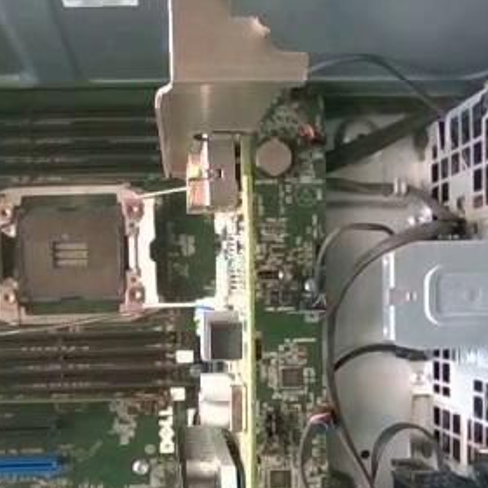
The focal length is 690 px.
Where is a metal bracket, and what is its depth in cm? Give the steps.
Pixel: (455, 295)
Edge pixels: (480, 241), (480, 345)
Size in pixels = 345 - 241 = 104 px
Real size ≈ 4.7 cm
Depth = focal length * real size / size in pixels = 690 * 4.7 / 104 = 31.2 cm
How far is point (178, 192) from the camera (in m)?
0.380
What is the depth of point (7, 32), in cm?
30.1
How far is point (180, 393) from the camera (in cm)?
36.7
